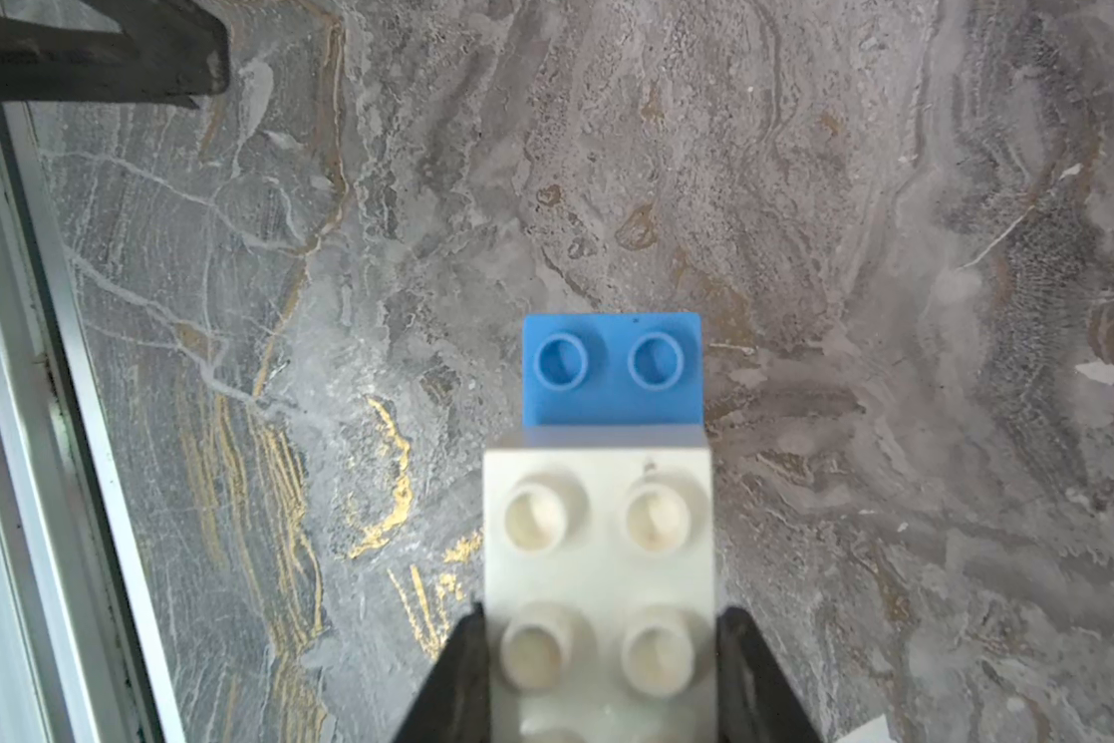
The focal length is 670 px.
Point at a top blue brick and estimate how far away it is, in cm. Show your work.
Position in the image: (609, 369)
Opposite edges: (522, 370), (701, 369)
Apparent size = sqrt((701 - 522)^2 + (370 - 369)^2) = 179 px
True size ≈ 2.9 cm
Depth = focal length * true size / apparent size = 670 * 2.9 / 179 = 10.9 cm
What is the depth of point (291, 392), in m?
0.240
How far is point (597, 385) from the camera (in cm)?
10.7
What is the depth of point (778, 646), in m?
0.218
